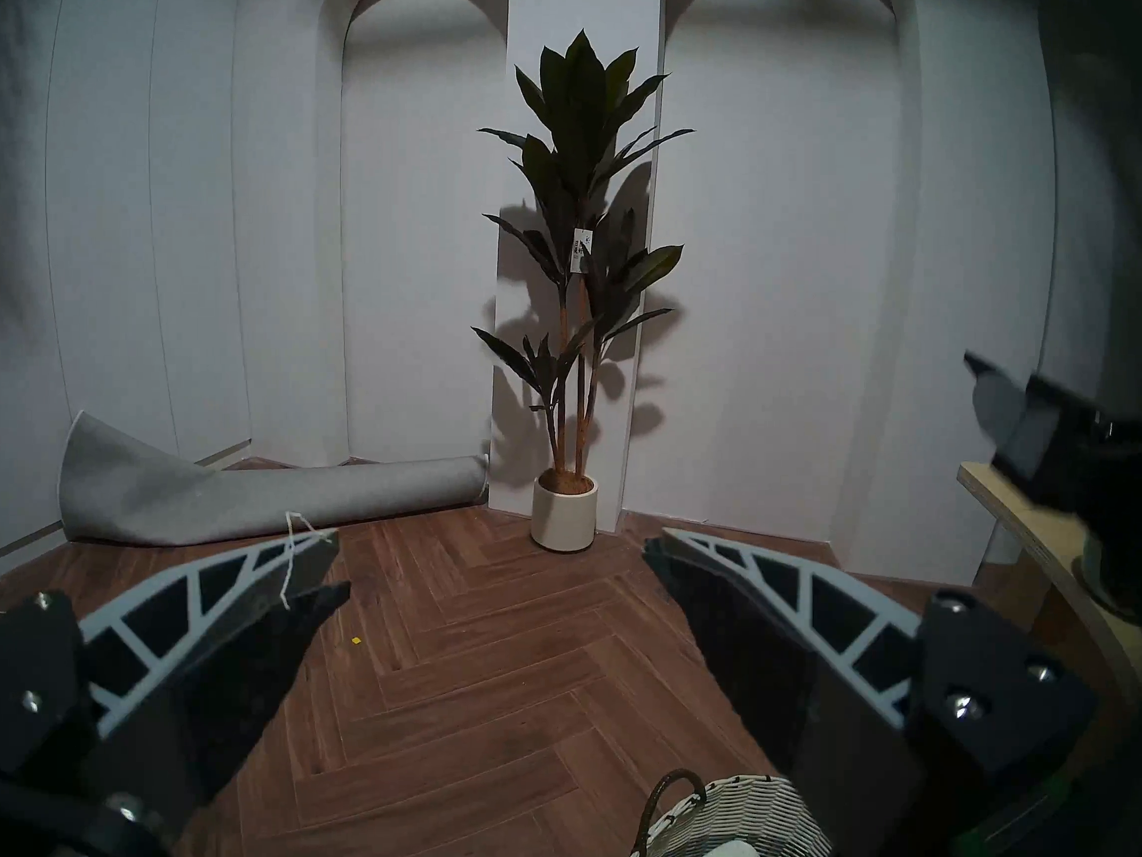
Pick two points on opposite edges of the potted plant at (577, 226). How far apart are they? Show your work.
Physical size ≈ 144.8 cm
Edges: (546, 547), (595, 53)
Size in the image = √((595 − 546)² + (547 − 53)²) = 496 px
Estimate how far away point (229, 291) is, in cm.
200.9
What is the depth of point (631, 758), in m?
0.875
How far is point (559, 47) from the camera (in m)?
1.430
